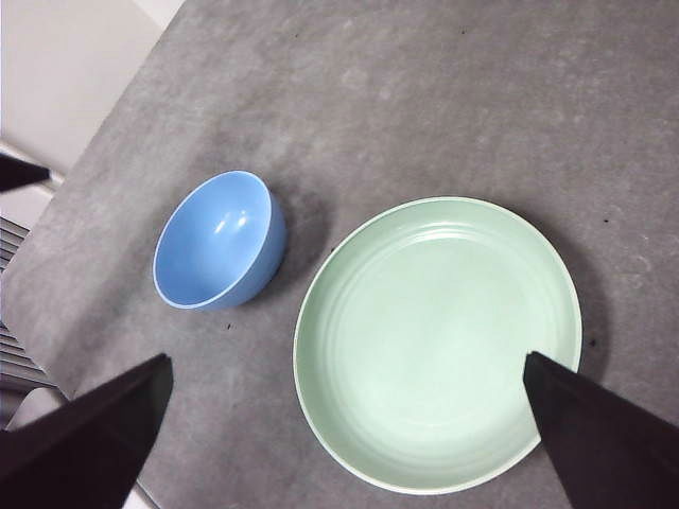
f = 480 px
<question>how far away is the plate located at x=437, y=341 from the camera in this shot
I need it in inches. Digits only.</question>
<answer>13.0</answer>
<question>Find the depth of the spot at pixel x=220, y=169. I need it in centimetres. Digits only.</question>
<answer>56.1</answer>
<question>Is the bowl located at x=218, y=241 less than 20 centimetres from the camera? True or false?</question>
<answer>false</answer>
